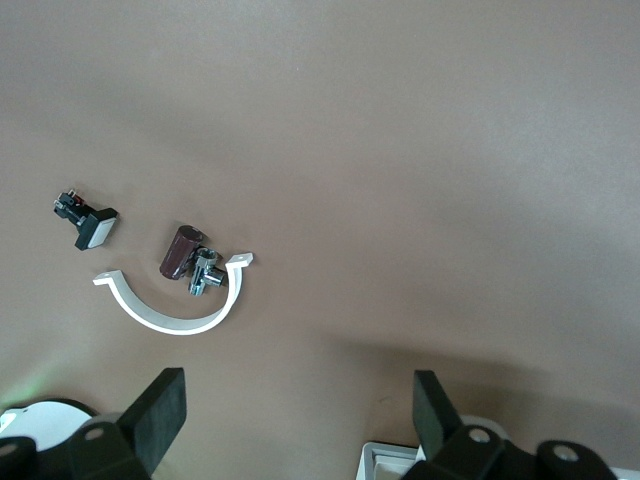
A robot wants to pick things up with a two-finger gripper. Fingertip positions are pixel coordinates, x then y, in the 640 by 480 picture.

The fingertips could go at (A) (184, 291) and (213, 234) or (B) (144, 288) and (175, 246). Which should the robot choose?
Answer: A

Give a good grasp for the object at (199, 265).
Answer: [[175, 281], [215, 243]]

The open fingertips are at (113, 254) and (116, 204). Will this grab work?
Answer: No

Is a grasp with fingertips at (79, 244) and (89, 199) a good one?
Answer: Yes

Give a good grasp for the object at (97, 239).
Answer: [[55, 188], [107, 248]]

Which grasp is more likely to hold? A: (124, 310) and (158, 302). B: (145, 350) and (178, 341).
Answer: A

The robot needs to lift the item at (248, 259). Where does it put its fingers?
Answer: [[187, 308], [224, 331]]

